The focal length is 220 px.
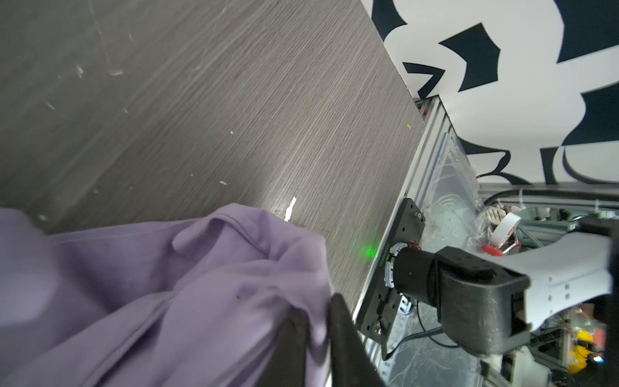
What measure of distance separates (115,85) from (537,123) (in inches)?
22.55

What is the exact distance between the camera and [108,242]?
13.7cm

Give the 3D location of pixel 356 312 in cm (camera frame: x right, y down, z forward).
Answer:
(5.3, 15.9, 28.8)

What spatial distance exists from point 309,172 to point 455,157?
380mm

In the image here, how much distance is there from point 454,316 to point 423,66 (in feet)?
1.236

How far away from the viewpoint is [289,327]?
0.237ft

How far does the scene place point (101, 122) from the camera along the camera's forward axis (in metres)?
0.144

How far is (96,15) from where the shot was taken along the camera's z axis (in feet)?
0.466

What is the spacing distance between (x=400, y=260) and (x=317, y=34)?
292 millimetres

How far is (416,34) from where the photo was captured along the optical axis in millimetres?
361

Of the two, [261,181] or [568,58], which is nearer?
[261,181]

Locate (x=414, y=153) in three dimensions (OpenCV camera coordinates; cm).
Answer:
(17.2, -5.3, 38.2)

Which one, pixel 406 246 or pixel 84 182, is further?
pixel 406 246

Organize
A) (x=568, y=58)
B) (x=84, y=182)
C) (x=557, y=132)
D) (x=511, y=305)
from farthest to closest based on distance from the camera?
(x=557, y=132) → (x=568, y=58) → (x=511, y=305) → (x=84, y=182)

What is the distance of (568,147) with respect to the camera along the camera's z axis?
384mm

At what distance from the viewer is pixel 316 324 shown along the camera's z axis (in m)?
0.079

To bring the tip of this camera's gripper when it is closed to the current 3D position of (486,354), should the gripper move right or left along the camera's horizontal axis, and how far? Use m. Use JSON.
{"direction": "right", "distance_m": 0.163}

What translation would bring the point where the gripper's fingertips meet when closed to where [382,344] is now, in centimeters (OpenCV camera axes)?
(9.1, 15.3, 20.2)

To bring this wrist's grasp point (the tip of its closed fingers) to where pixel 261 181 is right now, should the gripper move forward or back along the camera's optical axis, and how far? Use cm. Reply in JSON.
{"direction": "forward", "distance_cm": 11.7}

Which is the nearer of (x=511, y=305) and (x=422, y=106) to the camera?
(x=511, y=305)

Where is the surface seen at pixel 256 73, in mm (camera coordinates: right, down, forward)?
(-59, -101, 208)

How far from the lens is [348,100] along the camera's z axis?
28.4 centimetres

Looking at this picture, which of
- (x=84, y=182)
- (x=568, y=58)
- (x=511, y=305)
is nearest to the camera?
(x=84, y=182)

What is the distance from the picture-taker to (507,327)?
0.205 m

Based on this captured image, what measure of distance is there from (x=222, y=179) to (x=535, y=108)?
1.622 ft

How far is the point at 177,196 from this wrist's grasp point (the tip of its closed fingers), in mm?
138

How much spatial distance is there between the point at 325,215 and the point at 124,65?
213 millimetres
